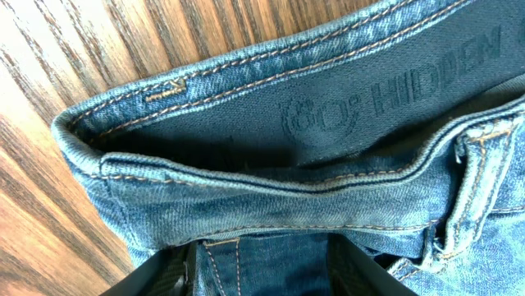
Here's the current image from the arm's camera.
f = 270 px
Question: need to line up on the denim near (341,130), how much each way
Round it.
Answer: 2 cm right, 4 cm up.

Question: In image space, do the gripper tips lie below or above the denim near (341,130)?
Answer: Below.

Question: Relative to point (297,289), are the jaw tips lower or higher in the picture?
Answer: Higher.

